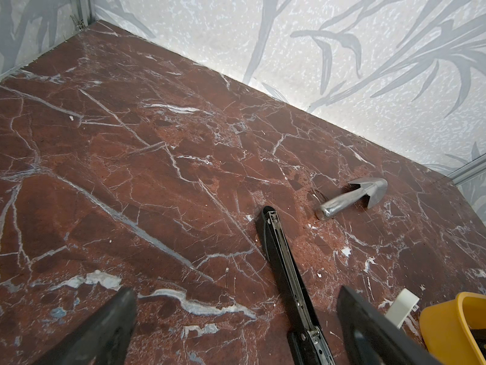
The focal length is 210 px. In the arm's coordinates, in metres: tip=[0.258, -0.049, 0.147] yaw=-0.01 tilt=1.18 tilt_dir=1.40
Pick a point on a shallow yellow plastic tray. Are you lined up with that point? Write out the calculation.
Shallow yellow plastic tray: pixel (474, 311)
Going straight down, the gripper lands at: (181, 332)
Gap right in the picture ~ 0.422 m
Gap up in the picture ~ 0.030 m
Picture right, in the arm's axes = (cos(yaw), sin(yaw)) = (cos(-0.01), sin(-0.01)) = (1.000, -0.010)
Picture up, in the arm's axes = (-sin(yaw), cos(yaw)) = (0.010, 1.000)
Move = gap right * picture right + gap up * picture up = 0.422 * (1.000, -0.010) + 0.030 * (0.010, 1.000) = (0.422, 0.026) m
Goal = tip + move = (0.258, -0.049) + (0.422, 0.026) = (0.680, -0.023) m
Length of the move = sqrt(0.422**2 + 0.026**2) = 0.423 m
Lined up (within 0.02 m)? 0.423 >= 0.02, so no
